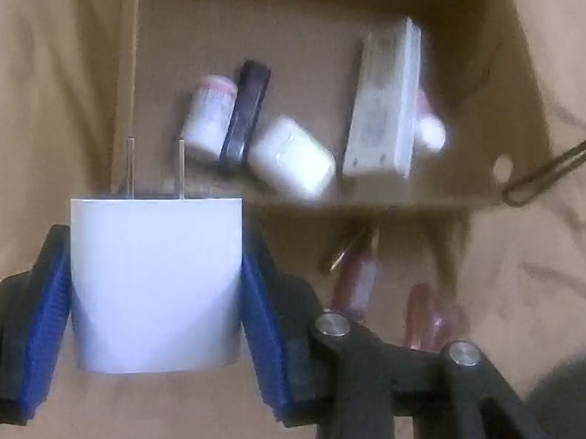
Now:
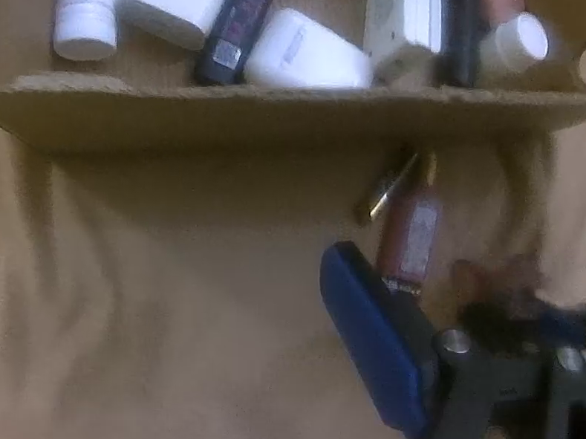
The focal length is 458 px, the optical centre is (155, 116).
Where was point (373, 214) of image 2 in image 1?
[333, 268]
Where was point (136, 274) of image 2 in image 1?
hidden
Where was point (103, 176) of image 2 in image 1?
hidden
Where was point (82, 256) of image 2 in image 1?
hidden
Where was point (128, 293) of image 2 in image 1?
hidden
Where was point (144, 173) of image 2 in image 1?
hidden
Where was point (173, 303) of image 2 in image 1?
hidden
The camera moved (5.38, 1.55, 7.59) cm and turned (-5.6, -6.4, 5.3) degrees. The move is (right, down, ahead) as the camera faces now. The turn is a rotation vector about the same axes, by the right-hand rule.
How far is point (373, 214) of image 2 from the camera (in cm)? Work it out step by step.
Match in image 1: (333, 268)
Lens distortion: too large to triangulate
Estimated depth ≈ 18.1 cm
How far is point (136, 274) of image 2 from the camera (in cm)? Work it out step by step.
Match in image 1: hidden, so can't triangulate
Estimated depth ≈ 17.5 cm
